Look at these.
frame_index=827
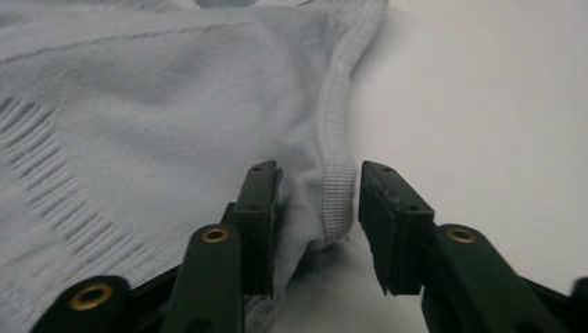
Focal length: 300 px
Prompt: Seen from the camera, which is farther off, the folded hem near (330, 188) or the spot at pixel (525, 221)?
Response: The spot at pixel (525, 221).

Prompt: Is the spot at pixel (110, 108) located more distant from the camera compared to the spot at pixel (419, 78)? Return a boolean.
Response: False

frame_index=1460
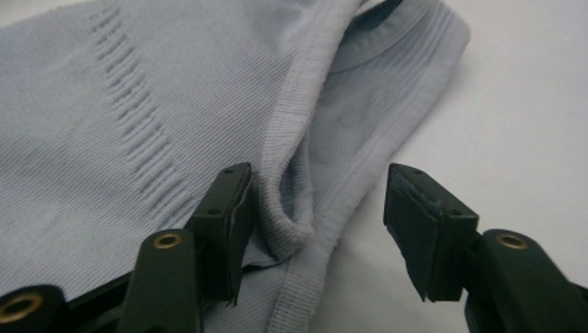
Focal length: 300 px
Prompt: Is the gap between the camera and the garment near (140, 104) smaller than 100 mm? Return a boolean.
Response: False

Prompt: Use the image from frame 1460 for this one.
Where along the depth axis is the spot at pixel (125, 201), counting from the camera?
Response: 119 mm.

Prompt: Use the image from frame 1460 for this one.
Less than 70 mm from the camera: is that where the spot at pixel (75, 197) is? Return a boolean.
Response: False

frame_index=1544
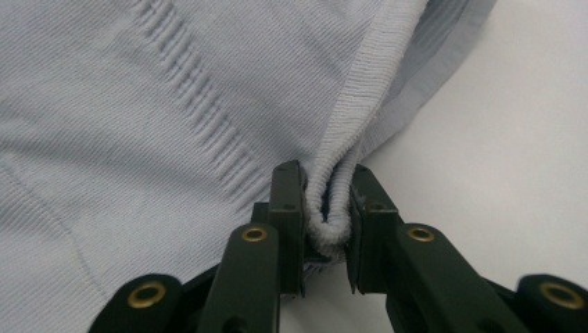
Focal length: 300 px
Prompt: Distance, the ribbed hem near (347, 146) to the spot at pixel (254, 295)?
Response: 50 mm.

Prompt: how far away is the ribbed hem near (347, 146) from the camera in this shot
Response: 86 mm.

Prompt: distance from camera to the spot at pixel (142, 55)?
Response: 116 mm.

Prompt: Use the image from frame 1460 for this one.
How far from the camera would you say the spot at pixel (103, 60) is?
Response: 162 mm.

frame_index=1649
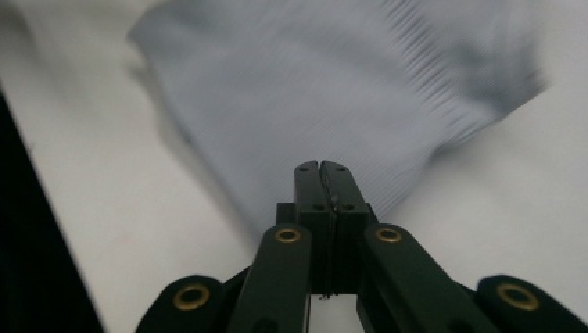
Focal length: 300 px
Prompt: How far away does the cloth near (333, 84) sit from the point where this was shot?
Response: 165 mm.

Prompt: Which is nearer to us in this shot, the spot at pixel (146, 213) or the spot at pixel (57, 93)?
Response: The spot at pixel (146, 213).

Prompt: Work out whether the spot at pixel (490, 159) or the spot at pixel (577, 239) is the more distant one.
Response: The spot at pixel (490, 159).

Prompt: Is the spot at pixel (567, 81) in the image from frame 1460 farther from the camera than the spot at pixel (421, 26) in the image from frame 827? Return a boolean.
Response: False

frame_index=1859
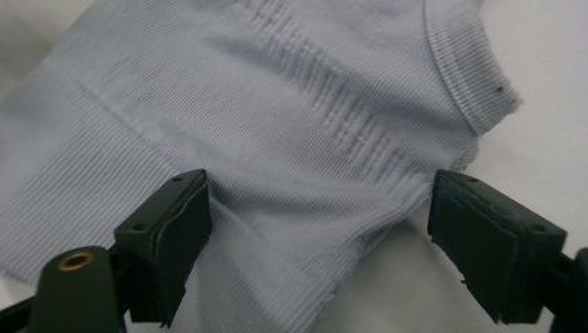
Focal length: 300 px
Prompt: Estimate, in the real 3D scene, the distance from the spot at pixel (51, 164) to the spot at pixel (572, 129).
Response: 190 mm.

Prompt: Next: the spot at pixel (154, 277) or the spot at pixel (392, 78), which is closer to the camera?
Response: The spot at pixel (154, 277).

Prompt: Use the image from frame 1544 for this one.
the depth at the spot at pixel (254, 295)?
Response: 52 mm.

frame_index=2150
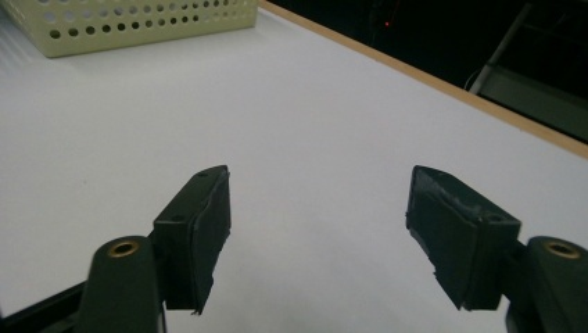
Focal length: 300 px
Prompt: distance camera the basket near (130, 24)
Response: 323 mm.

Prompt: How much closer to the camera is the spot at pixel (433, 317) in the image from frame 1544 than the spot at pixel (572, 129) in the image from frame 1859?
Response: 70 mm.

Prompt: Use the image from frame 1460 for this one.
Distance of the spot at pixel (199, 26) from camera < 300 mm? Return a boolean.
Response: True

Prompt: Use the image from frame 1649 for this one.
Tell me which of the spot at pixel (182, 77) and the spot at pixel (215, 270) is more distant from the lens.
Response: The spot at pixel (182, 77).

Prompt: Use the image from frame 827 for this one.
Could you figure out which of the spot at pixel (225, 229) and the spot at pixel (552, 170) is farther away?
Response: The spot at pixel (552, 170).

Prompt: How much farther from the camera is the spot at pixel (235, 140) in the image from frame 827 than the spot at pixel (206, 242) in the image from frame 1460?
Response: 73 mm.

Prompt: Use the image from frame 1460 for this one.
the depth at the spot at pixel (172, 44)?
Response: 158 mm.

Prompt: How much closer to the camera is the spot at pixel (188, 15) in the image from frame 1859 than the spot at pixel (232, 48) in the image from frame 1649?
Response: 60 mm.

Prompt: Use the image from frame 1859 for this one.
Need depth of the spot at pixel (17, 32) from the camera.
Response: 203 mm.

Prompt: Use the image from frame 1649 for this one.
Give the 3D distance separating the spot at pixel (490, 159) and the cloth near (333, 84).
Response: 92 mm.

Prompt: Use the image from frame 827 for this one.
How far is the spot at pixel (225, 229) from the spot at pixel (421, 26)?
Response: 214 mm.

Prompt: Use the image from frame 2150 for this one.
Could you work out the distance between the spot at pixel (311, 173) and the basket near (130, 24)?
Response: 263 mm.

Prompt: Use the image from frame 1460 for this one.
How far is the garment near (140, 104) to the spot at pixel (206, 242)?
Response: 98 mm.

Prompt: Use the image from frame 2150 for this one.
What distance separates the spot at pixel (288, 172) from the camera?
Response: 230 mm.

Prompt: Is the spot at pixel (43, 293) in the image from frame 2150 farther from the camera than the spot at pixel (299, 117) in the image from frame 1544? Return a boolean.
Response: True

